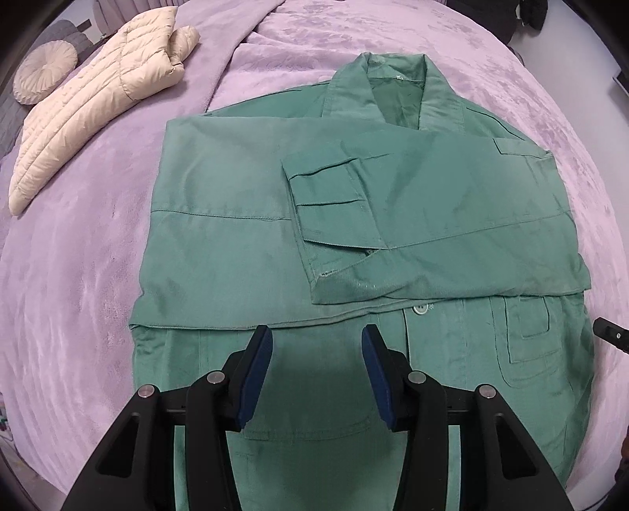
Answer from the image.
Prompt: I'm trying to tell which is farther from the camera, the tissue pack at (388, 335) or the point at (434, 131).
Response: not found

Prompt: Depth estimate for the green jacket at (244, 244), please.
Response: 18.4 cm

